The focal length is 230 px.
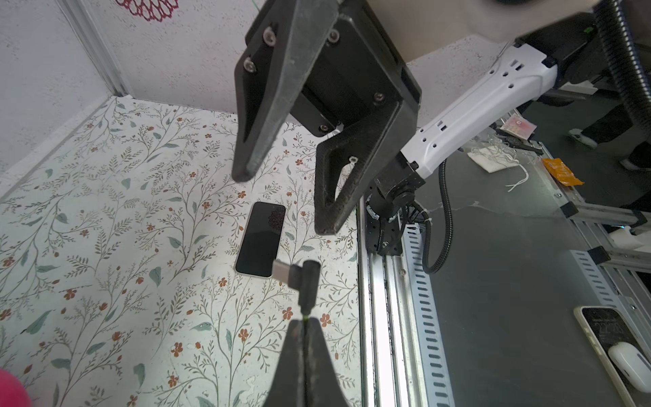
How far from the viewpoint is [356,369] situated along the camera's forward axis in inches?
13.29

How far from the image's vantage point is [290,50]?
0.083 m

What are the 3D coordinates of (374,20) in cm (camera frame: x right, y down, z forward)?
(2.9, -7.8, 10.5)

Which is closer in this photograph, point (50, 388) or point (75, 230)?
point (50, 388)

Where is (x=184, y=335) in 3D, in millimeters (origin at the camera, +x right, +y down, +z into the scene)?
(-192, 190, 343)

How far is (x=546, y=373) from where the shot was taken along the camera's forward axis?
35.8cm

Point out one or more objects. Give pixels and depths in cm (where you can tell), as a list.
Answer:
- dark angled plug (297,273)
- phone (260,239): 43.8 cm

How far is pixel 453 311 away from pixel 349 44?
45.2 centimetres

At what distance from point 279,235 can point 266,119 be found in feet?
1.230

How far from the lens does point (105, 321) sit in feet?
1.137

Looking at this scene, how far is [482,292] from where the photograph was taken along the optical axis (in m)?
0.422

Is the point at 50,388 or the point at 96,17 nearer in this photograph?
the point at 50,388

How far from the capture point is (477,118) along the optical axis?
1.068ft

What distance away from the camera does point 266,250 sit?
1.401 ft

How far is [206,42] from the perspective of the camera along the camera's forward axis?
0.592m

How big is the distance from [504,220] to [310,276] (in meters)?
0.617

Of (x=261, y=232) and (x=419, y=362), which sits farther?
(x=261, y=232)

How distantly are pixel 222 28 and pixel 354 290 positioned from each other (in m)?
0.644
